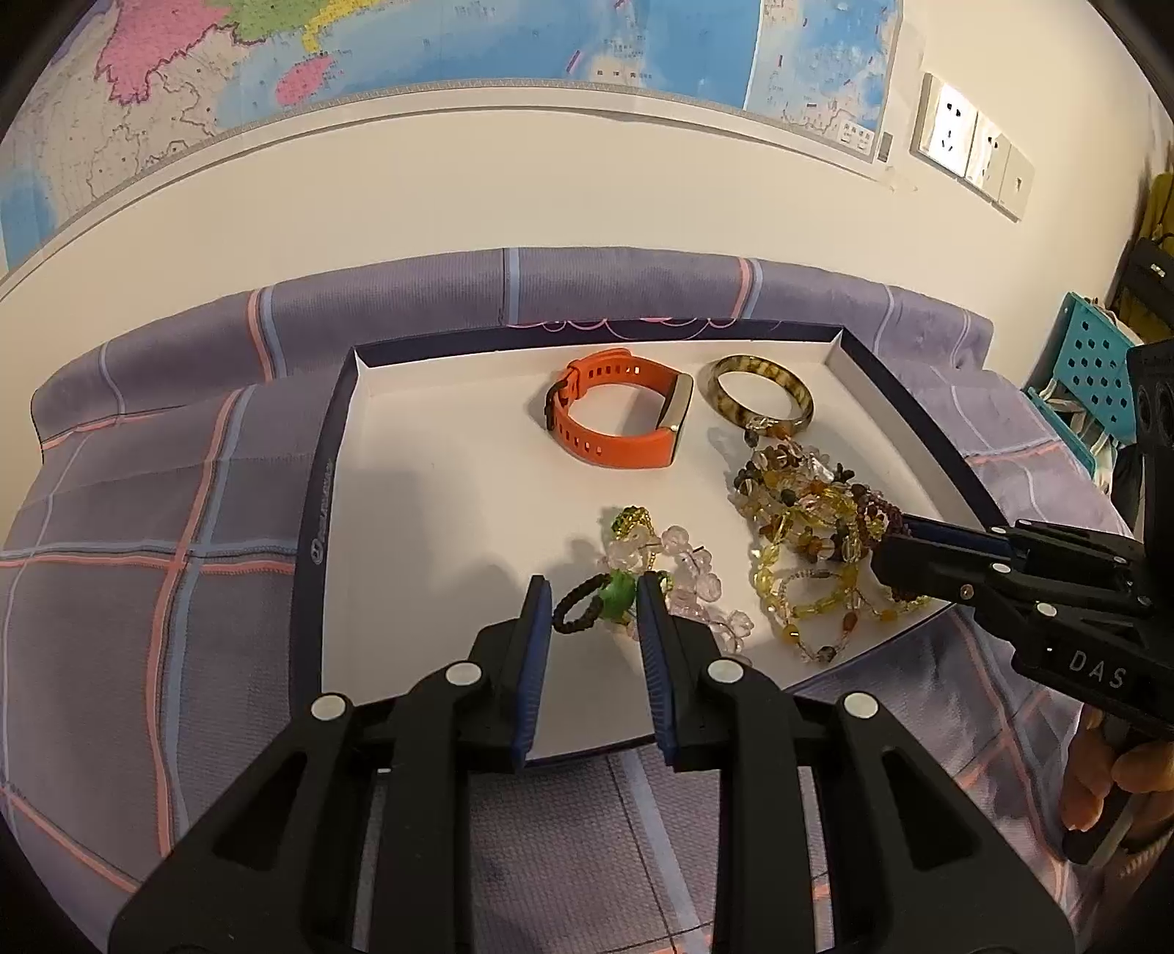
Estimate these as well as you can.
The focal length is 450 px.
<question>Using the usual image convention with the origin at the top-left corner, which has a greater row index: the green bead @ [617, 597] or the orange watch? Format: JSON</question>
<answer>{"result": "the green bead"}</answer>
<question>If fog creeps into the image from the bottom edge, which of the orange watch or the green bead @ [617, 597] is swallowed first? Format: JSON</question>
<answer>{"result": "the green bead"}</answer>
